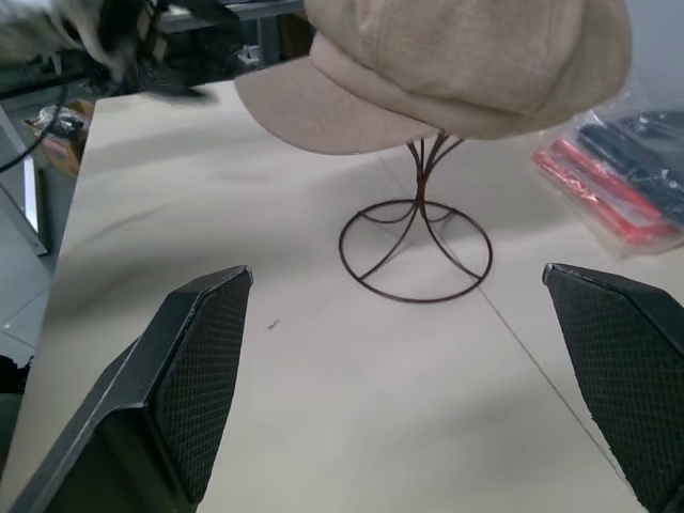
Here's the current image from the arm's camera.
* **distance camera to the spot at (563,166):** 51.2 centimetres
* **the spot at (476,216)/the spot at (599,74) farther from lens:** the spot at (476,216)
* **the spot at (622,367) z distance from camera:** 7.5 centimetres
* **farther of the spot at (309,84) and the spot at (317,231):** the spot at (317,231)
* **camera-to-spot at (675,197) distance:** 42.8 centimetres
